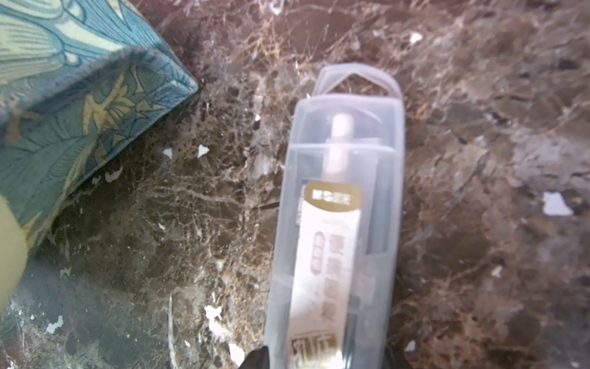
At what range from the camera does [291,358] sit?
0.267 feet

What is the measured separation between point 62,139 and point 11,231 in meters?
0.036

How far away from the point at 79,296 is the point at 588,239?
286 millimetres

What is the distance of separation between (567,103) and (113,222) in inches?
9.27

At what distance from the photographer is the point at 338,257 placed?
0.079m

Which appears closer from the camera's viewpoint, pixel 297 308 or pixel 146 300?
pixel 297 308

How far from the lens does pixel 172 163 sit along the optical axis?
0.538ft

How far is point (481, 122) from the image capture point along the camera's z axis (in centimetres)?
8.3

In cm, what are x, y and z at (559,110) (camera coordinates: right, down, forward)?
(7.7, -2.0, 7.3)

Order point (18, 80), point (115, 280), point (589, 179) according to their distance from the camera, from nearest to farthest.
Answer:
1. point (589, 179)
2. point (18, 80)
3. point (115, 280)

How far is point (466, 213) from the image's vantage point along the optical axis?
0.270ft

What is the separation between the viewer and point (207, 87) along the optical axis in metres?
0.153

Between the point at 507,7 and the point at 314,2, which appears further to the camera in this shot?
the point at 314,2

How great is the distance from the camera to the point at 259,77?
13.4 centimetres

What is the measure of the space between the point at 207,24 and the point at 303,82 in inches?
2.81

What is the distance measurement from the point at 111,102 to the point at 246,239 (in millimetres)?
85

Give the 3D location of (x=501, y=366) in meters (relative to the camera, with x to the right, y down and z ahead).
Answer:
(0.063, 0.052, 0.073)

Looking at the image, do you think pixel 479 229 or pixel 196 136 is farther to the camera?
pixel 196 136

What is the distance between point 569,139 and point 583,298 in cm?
4.2

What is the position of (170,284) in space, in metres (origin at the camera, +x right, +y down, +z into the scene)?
(-0.070, 0.054, 0.158)

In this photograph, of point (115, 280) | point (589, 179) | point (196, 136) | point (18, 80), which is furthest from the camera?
point (115, 280)

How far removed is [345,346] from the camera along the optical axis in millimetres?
79

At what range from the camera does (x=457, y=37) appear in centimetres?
8.9
